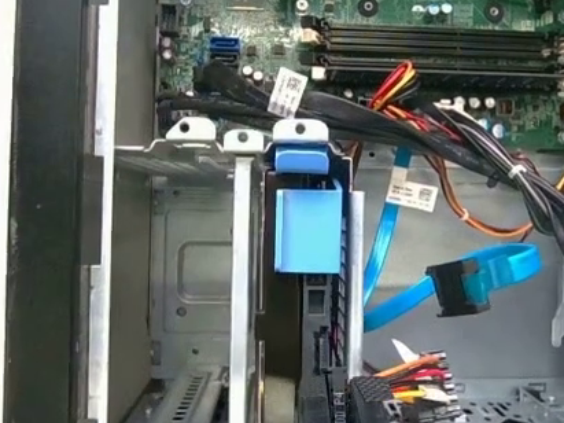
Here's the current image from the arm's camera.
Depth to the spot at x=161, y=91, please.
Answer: 0.299 m
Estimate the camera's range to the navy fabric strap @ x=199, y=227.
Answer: not in view
